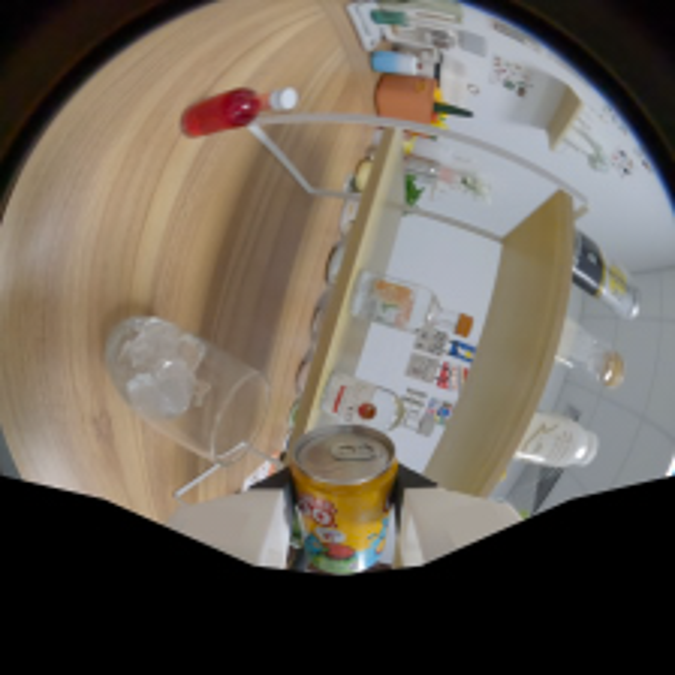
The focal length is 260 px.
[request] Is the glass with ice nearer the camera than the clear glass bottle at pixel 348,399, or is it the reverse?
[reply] Going with the glass with ice.
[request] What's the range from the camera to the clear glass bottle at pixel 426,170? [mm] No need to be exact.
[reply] Estimated at 539 mm.
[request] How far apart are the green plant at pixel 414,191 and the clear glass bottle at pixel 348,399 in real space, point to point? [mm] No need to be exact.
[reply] ~1354 mm
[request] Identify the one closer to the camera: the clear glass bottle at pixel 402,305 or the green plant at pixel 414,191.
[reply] That's the clear glass bottle.
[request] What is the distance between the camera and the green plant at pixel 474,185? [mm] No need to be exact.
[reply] Estimated at 1075 mm.
